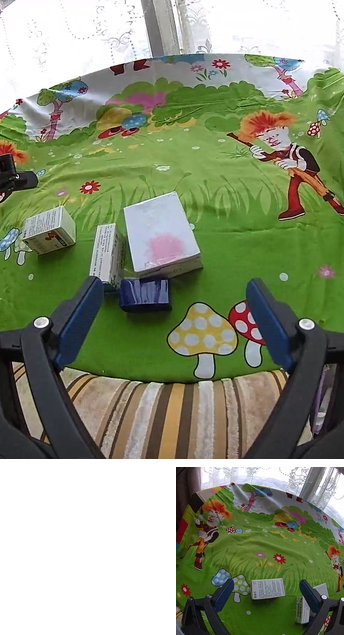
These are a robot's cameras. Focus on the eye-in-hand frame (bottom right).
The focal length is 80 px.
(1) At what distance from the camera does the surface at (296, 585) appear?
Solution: 19.2 cm
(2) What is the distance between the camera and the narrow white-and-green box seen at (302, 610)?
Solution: 12.5 cm
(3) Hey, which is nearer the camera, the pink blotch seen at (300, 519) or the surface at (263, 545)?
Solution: the surface at (263, 545)
